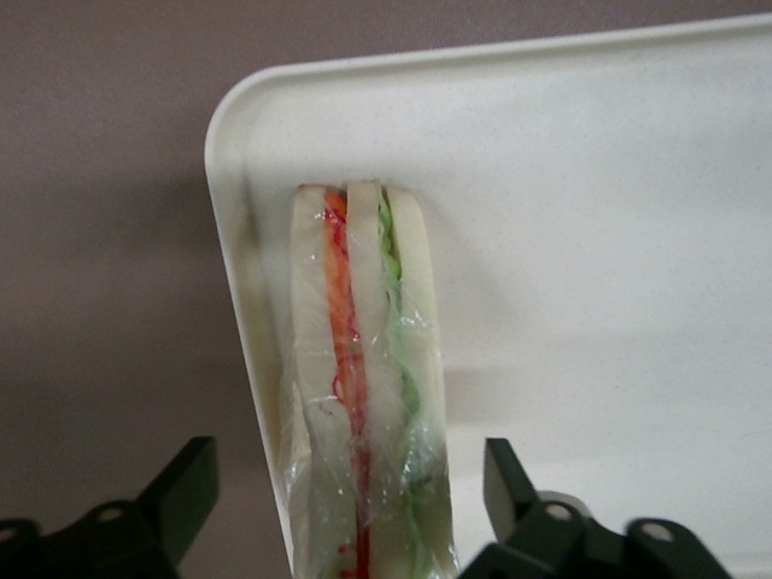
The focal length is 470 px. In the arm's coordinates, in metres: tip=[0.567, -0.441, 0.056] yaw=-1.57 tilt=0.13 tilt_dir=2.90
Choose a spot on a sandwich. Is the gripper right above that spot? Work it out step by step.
Sandwich: pixel (362, 386)
Where the gripper would land: (354, 445)
Error right in the picture ≈ 0.004 m
Error up in the picture ≈ 0.028 m
Picture right, in the arm's axes = (cos(yaw), sin(yaw)) = (cos(-1.57), sin(-1.57)) = (0.001, -1.000)
Picture up, in the arm's axes = (-sin(yaw), cos(yaw)) = (1.000, 0.001)
Move = error right × picture right + error up × picture up = 0.004 × (0.001, -1.000) + 0.028 × (1.000, 0.001) = (0.028, -0.004) m
New position = tip + move = (0.567, -0.441) + (0.028, -0.004) = (0.595, -0.445) m
Length of the move = √(0.028² + (-0.004)²) = 0.028 m
Lined up (within 0.02 m)? 0.028 ≥ 0.02, so no
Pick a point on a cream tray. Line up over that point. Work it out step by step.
Cream tray: pixel (602, 241)
Where the gripper would land: (354, 445)
Error right in the picture ≈ 0.100 m
Error up in the picture ≈ 0.062 m
Picture right, in the arm's axes = (cos(yaw), sin(yaw)) = (cos(-1.57), sin(-1.57)) = (0.001, -1.000)
Picture up, in the arm's axes = (-sin(yaw), cos(yaw)) = (1.000, 0.001)
Move = error right × picture right + error up × picture up = 0.100 × (0.001, -1.000) + 0.062 × (1.000, 0.001) = (0.062, -0.100) m
New position = tip + move = (0.567, -0.441) + (0.062, -0.100) = (0.629, -0.541) m
Length of the move = √(0.062² + (-0.100)²) = 0.118 m
Lined up before moving (within 0.02 m)? 0.118 ≥ 0.02, so no
